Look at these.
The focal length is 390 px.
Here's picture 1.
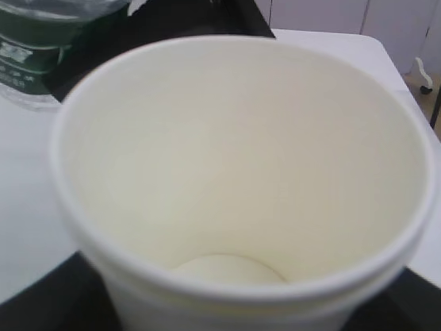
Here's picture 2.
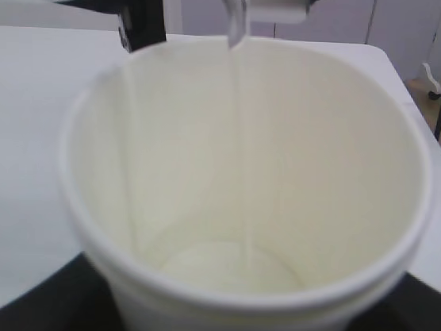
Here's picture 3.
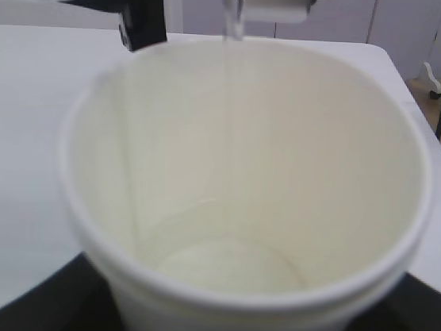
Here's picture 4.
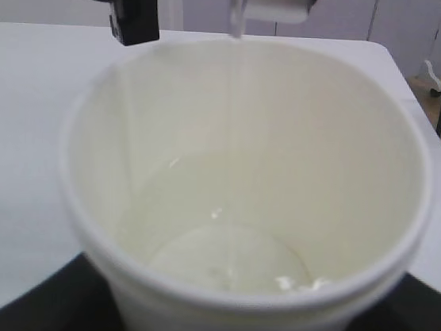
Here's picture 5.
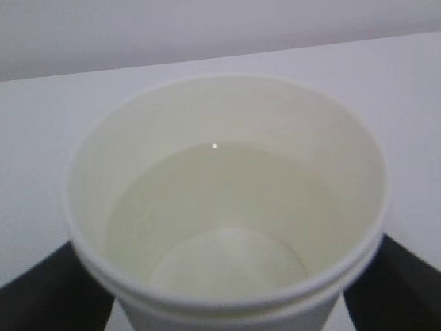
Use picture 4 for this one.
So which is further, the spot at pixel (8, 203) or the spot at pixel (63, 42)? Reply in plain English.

The spot at pixel (63, 42) is further away.

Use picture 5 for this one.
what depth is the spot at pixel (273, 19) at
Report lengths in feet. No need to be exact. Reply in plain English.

Maybe 1 foot.

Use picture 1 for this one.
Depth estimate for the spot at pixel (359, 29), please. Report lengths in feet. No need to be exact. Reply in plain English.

Its depth is about 5 feet.

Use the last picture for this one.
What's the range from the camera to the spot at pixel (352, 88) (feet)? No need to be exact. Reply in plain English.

Depth: 1 foot.

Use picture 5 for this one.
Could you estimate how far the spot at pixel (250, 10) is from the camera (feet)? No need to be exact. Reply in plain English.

1 foot.

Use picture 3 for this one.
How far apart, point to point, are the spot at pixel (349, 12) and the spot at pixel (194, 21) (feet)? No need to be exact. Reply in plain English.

The distance is about 2 feet.

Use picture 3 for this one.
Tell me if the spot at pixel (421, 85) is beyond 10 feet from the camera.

no

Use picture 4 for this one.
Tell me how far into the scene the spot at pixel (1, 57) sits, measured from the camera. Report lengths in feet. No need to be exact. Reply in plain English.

I'd say 2 feet.

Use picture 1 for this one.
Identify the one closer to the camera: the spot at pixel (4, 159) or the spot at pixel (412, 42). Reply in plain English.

It looks like the spot at pixel (4, 159) is nearer.

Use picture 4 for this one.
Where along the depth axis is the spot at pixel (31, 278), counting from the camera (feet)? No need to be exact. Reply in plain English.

Somewhere near 1 foot.

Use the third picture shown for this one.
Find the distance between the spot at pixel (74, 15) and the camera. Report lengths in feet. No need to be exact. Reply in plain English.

Its depth is about 2 feet.

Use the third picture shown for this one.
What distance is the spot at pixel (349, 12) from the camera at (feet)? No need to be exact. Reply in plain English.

Estimated at 6 feet.

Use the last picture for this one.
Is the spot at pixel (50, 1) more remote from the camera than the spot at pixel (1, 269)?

yes

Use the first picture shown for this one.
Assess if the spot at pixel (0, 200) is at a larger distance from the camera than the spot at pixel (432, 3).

no

